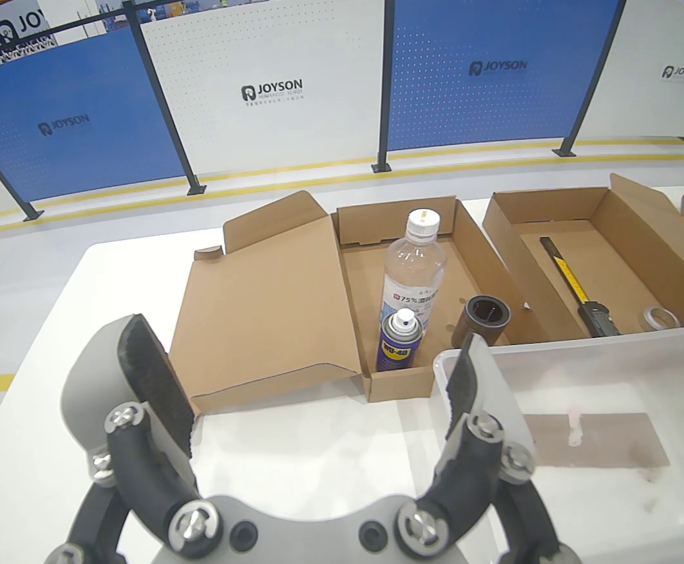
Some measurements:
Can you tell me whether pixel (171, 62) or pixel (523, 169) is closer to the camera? Pixel (171, 62).
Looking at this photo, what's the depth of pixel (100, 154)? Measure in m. 2.20 meters.
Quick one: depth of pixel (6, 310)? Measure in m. 1.54 meters.
